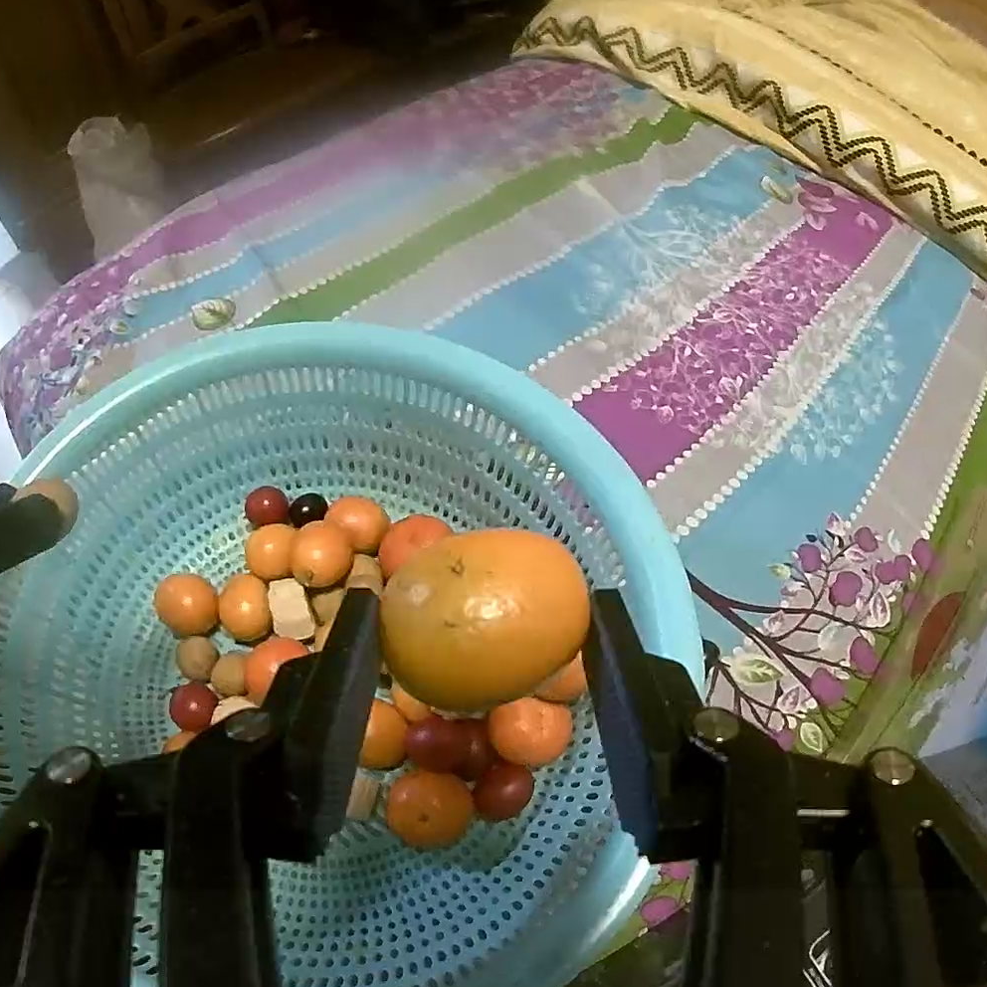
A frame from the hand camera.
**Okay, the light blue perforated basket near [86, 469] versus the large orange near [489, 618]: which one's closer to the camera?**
the large orange

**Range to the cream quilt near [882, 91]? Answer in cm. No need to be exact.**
roughly 57 cm

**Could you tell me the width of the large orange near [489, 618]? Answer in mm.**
roughly 39 mm

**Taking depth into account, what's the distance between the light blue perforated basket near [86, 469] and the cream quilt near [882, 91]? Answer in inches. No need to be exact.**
roughly 38 in

